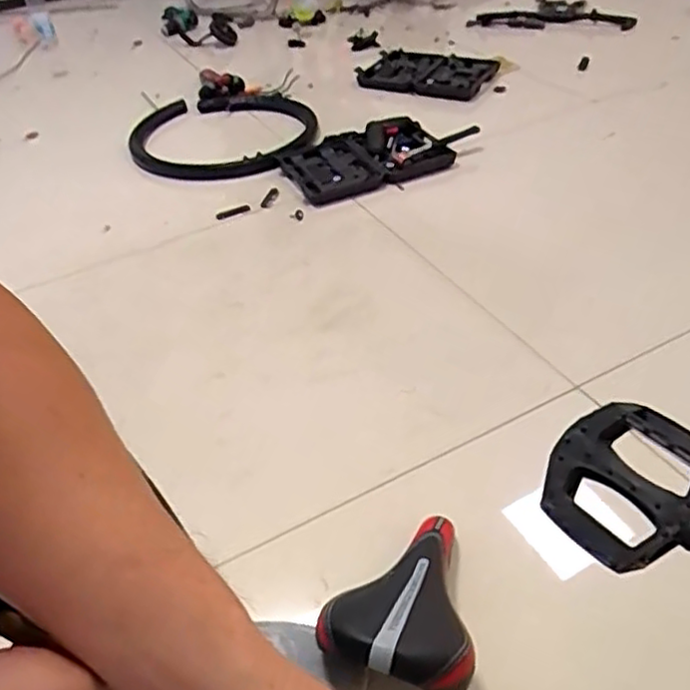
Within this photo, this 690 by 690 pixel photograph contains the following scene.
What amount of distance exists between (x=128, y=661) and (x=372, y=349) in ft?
2.859

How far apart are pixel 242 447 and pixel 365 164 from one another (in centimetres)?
89.0

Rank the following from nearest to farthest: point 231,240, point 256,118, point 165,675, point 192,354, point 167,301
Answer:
point 165,675, point 192,354, point 167,301, point 231,240, point 256,118

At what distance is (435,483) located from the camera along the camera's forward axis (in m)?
1.224

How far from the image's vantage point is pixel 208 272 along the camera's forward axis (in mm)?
1357

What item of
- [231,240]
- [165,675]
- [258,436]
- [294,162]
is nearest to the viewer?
[165,675]

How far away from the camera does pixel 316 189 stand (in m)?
1.583

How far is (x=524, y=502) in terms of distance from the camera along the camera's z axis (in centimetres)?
124.2

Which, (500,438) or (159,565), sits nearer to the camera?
(159,565)

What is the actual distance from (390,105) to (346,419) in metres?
1.526

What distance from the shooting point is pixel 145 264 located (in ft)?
4.457

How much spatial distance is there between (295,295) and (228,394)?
0.284m

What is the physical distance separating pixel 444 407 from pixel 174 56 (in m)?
2.137

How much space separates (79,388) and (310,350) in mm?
836

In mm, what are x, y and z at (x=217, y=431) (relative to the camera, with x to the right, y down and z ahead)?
(-196, 133, 1034)

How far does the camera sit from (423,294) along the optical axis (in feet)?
4.114

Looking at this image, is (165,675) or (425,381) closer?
(165,675)

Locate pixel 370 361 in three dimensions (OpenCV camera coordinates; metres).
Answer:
(0.042, 0.027, 1.104)

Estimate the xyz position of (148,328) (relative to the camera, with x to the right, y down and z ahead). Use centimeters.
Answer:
(-35.3, -2.9, 120.2)

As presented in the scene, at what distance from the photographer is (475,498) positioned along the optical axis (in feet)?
4.106

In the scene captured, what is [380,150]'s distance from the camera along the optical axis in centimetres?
169.1

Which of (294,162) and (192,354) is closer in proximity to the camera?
(192,354)

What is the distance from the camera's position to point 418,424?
0.991 metres
